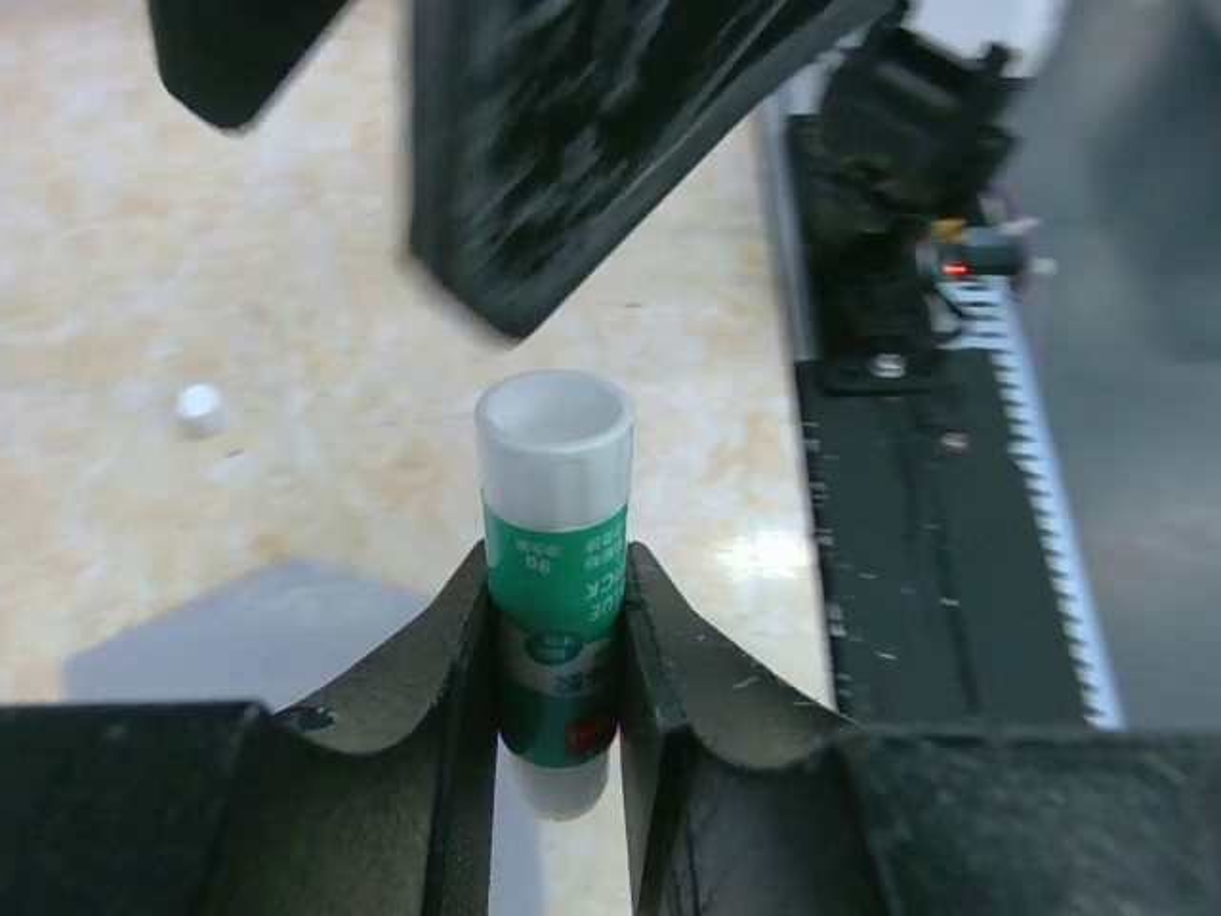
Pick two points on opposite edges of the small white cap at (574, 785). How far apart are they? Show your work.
Real size: about 1.5 cm
Endpoints: (518, 787), (606, 785)
Size in the image = sqrt((606 - 518)^2 + (787 - 785)^2) = 88 px
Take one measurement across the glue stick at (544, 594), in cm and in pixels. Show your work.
Real size: about 1.8 cm
Endpoints: (491, 594), (622, 594)
Size in the image = 622 - 491 = 131 px
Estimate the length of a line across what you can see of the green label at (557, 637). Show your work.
Real size: about 1.6 cm
Endpoints: (500, 637), (611, 637)
Size in the image = 611 - 500 = 111 px
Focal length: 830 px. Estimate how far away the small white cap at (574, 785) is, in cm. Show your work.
Depth = focal length * real size / size in the image = 830 * 1.5 / 88 = 14.1 cm
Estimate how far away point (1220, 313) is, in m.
0.475
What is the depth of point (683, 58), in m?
0.063
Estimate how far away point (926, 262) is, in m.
0.475
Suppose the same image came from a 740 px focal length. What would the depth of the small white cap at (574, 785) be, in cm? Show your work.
Depth = focal length * real size / size in the image = 740 * 1.5 / 88 = 12.6 cm
